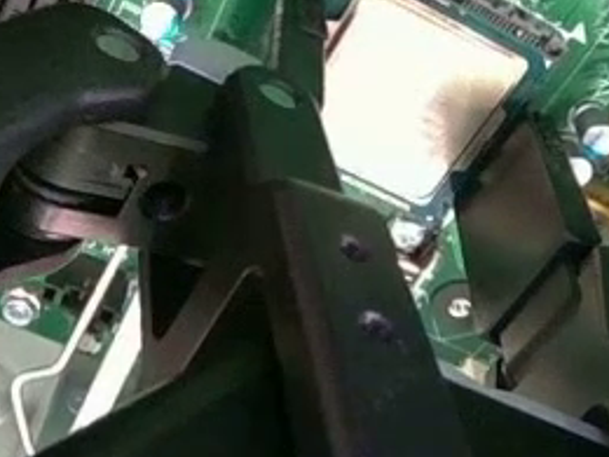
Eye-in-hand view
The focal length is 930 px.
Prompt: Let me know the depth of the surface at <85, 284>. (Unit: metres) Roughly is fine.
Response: approx. 0.18 metres

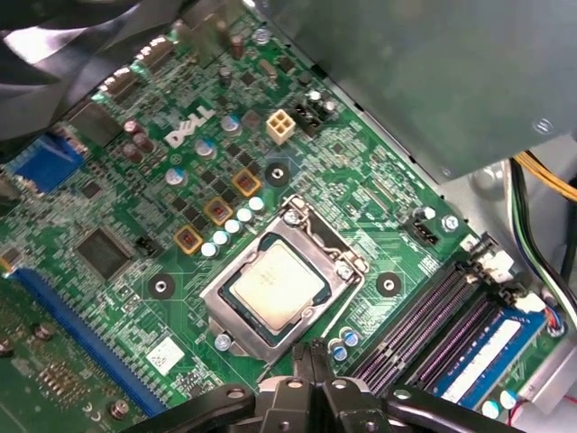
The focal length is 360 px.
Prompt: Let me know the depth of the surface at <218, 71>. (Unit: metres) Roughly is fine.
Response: approx. 0.17 metres

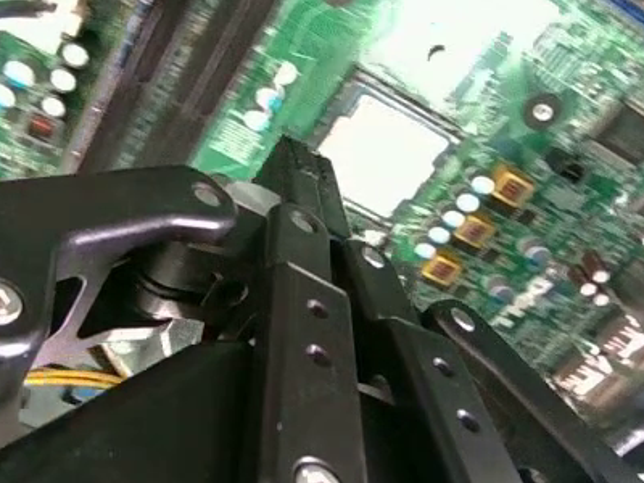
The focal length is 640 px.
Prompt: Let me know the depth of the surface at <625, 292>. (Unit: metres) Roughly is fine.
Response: approx. 0.24 metres

